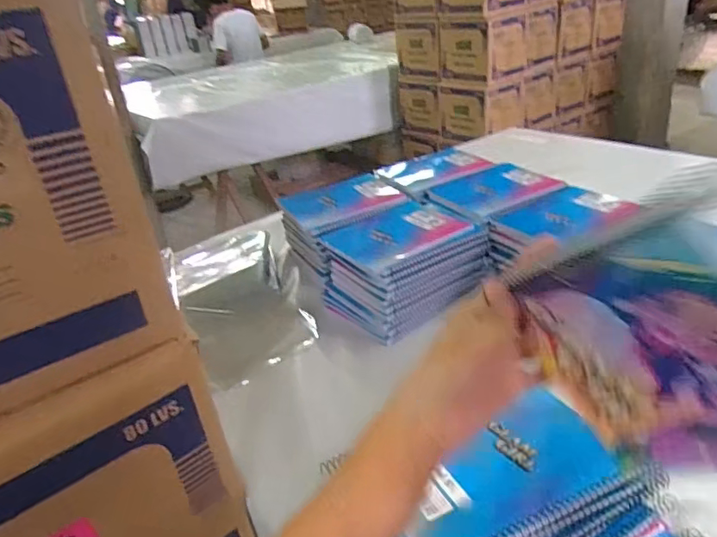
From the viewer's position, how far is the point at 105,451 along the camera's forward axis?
0.467 m

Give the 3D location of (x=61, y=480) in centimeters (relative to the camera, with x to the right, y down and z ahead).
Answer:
(-24.5, 17.5, 45.4)

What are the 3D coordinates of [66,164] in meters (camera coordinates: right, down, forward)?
(-0.204, -0.073, 0.385)

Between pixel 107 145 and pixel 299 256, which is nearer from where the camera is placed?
pixel 107 145

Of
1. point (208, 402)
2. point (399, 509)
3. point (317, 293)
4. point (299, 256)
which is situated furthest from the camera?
point (299, 256)

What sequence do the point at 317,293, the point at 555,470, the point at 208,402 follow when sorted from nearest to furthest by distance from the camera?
the point at 555,470
the point at 208,402
the point at 317,293

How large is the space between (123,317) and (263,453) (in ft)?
0.931

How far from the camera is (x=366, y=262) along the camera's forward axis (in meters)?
0.803

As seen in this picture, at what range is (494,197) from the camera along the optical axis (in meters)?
0.944

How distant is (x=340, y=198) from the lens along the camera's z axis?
102.4 cm

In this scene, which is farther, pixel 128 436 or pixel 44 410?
pixel 128 436

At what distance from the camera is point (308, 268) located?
100.8 cm

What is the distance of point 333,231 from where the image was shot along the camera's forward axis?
0.912 m

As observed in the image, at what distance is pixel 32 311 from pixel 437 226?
0.601 m

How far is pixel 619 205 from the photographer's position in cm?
87.2

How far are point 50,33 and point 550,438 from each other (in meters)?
0.493

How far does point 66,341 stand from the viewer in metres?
0.429

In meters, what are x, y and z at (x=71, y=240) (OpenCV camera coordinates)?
(-0.210, -0.020, 0.402)

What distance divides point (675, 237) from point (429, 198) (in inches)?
31.71

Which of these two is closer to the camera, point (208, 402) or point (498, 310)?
point (498, 310)

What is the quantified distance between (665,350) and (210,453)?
0.425 meters

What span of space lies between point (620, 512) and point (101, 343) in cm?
45.8

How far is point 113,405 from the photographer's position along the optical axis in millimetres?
458
